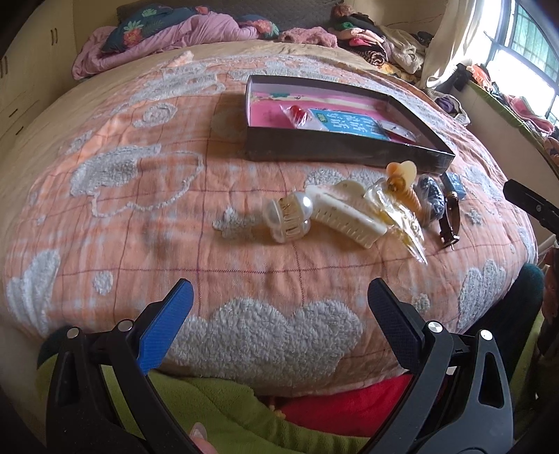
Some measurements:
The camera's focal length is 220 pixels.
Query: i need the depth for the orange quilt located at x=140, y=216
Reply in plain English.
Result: The depth of the orange quilt located at x=140, y=216 is 6.7 inches.
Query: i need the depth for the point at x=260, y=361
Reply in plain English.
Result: The depth of the point at x=260, y=361 is 5.3 inches.
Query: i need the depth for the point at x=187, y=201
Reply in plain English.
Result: The depth of the point at x=187, y=201 is 7.2 inches.
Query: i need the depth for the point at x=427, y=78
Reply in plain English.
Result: The depth of the point at x=427, y=78 is 43.7 inches.
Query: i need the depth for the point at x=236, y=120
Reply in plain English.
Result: The depth of the point at x=236, y=120 is 10.8 inches.
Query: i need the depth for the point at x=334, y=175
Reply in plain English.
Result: The depth of the point at x=334, y=175 is 8.8 inches.
